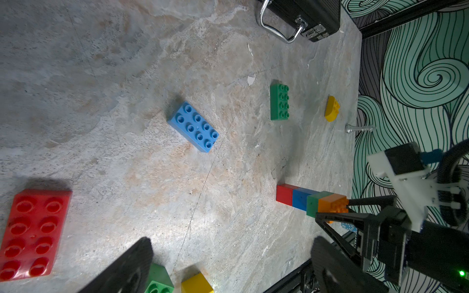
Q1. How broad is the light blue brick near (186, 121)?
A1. ~1.4 in.

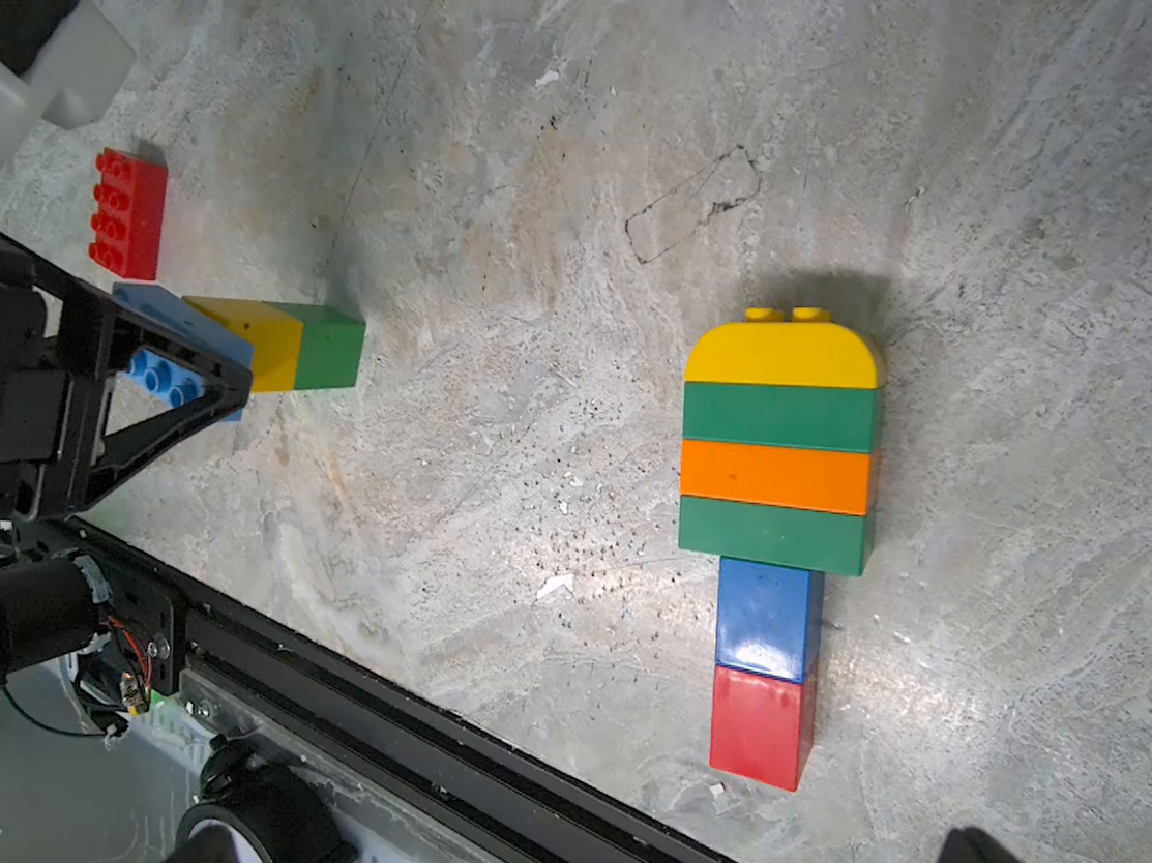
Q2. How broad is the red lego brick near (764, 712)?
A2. ~1.4 in.

